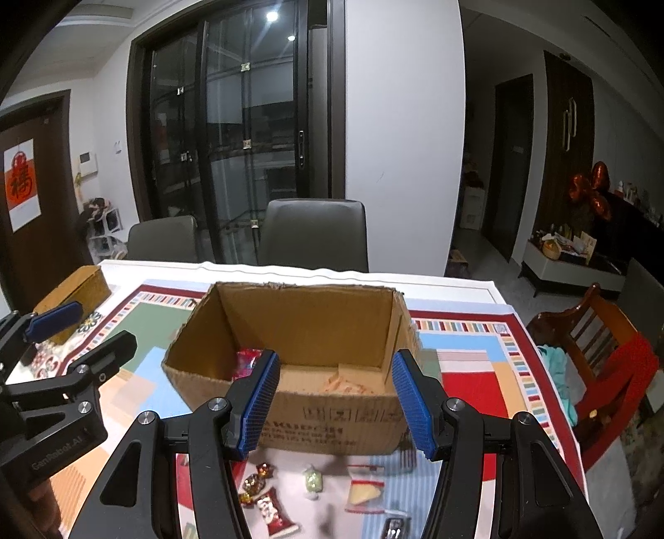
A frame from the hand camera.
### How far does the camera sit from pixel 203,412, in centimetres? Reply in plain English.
Seen from the camera, pixel 203,412 lies at a depth of 6.9 cm.

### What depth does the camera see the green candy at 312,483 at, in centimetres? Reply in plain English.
The camera sees the green candy at 312,483 at a depth of 21.8 cm.

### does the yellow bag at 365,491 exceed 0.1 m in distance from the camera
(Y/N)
Y.

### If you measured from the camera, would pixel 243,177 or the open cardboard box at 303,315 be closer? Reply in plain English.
For pixel 243,177 versus the open cardboard box at 303,315, closer to the camera is the open cardboard box at 303,315.

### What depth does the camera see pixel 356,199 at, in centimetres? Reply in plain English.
In camera coordinates, pixel 356,199 has a depth of 124.7 cm.

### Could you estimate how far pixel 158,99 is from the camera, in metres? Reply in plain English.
In this image, the depth of pixel 158,99 is roughly 1.115 m.

